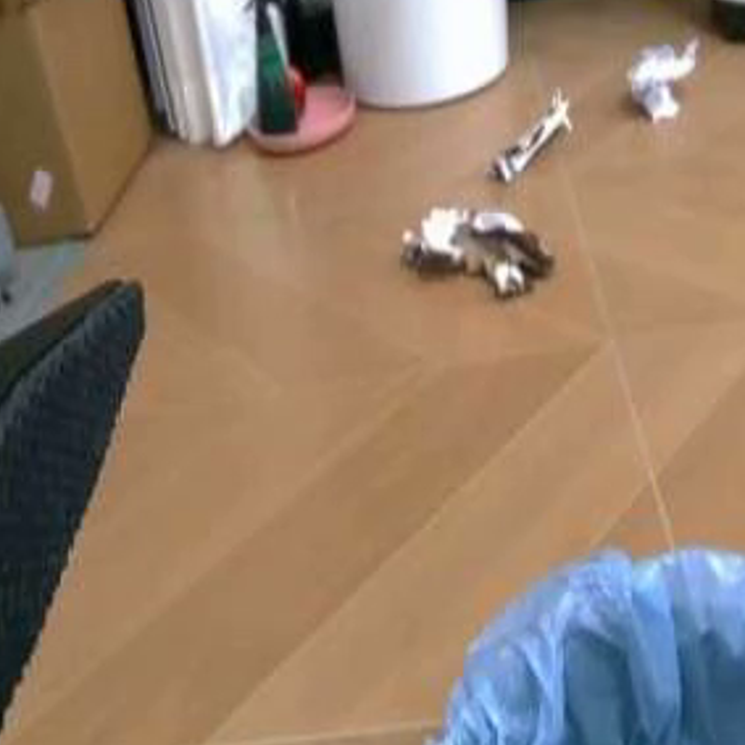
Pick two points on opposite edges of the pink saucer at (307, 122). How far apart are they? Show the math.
Actual size ≈ 20.0 cm
Opposite edges: (265, 151), (348, 96)
Size in pixels = √((348 − 265)² + (151 − 96)²) = 100 px
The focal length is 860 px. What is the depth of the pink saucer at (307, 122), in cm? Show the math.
Depth = focal length × actual size / size in pixels = 860 × 20.0 / 100 = 172.0 cm
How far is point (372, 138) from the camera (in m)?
1.590
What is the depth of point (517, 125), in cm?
152.5
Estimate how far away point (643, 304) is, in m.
1.049
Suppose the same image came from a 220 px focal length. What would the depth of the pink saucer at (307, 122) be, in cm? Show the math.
Depth = focal length × actual size / size in pixels = 220 × 20.0 / 100 = 44.0 cm
